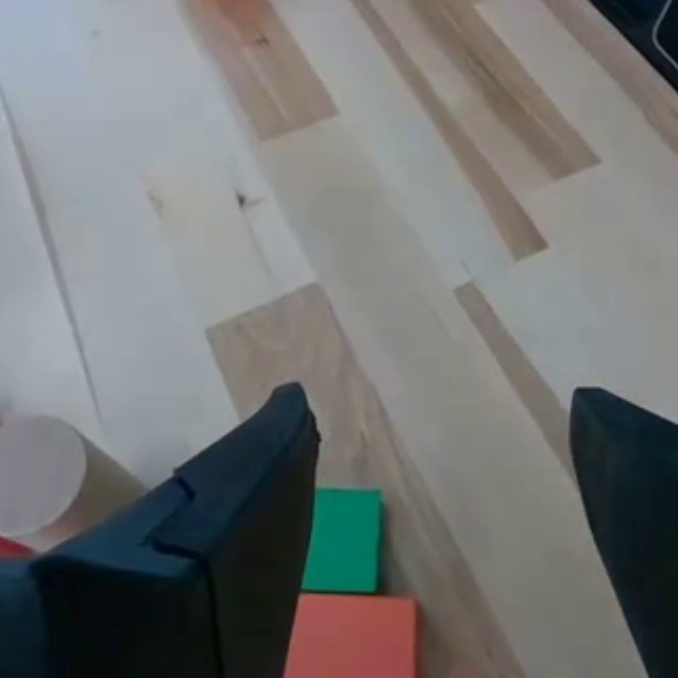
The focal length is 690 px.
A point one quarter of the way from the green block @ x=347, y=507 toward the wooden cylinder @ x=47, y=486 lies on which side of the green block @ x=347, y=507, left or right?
left

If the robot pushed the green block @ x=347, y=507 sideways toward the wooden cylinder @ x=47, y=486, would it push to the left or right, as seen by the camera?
left

